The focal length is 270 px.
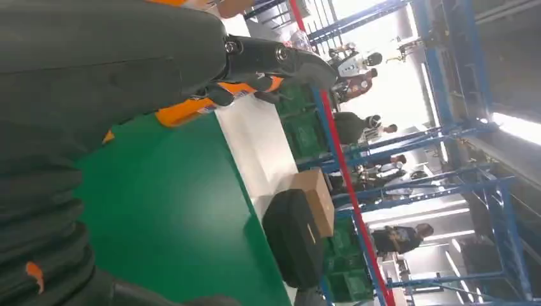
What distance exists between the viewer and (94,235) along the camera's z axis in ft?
1.074

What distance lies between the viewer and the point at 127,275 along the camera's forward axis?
345 millimetres

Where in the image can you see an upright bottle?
(185,109)

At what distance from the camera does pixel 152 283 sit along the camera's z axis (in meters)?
0.373
